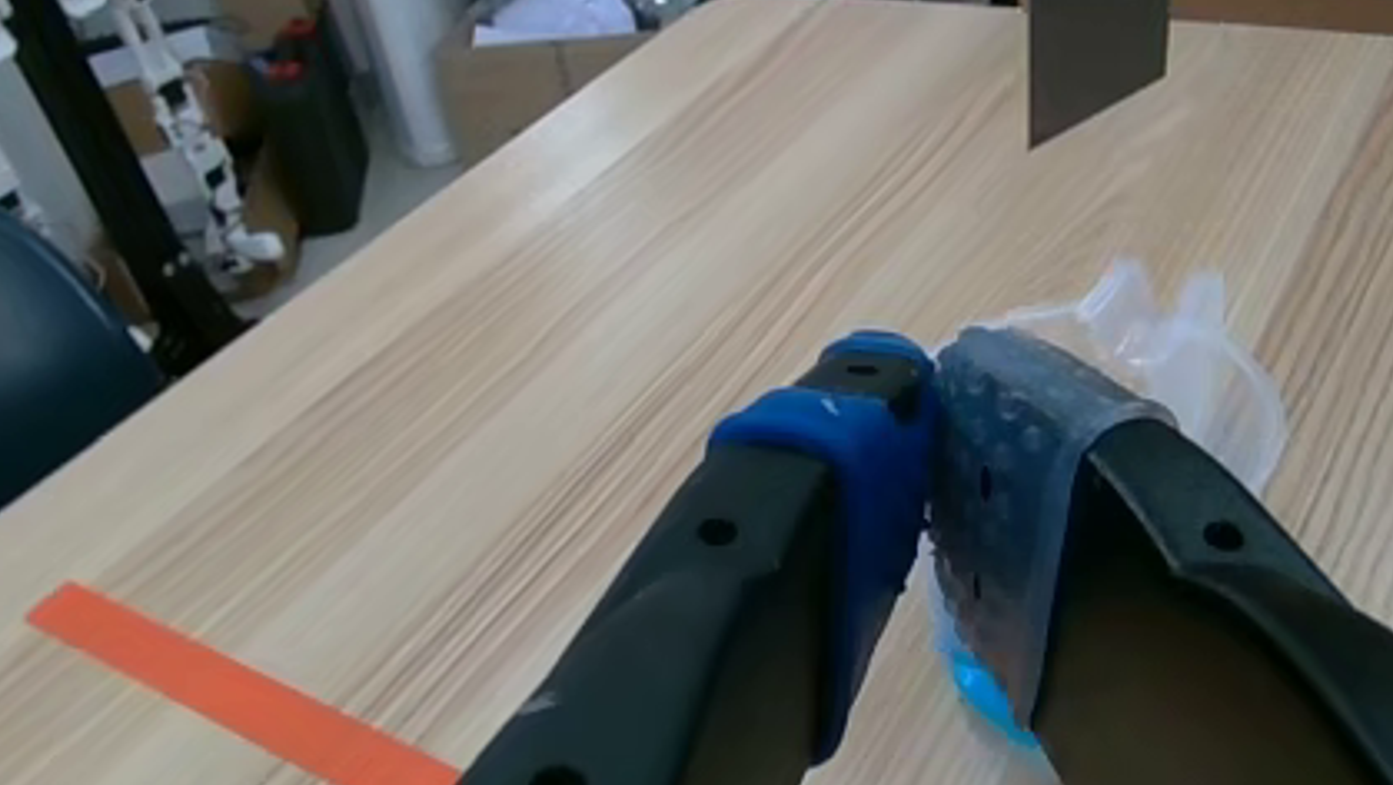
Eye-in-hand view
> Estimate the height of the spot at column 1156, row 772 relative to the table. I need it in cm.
20.4 cm
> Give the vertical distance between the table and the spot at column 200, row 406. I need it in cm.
0.0 cm
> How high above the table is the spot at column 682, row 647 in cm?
22.7 cm
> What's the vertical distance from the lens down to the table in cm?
28.6 cm
